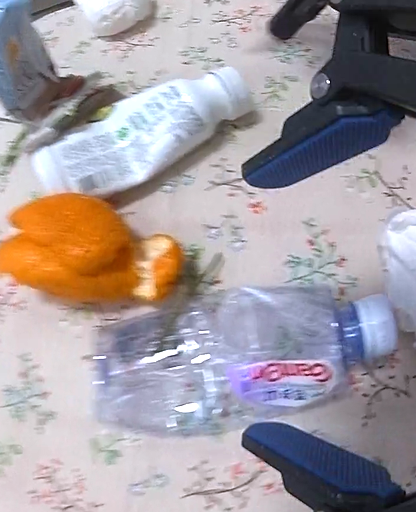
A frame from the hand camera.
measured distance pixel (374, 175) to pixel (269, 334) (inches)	5.4
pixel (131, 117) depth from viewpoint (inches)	9.4
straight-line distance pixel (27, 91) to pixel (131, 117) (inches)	4.2
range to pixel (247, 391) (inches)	7.4
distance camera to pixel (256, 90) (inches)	10.6
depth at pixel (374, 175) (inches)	9.1
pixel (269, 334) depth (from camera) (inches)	7.5
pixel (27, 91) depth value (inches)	10.1
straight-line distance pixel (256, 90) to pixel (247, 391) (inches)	8.7
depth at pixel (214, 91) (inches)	9.1
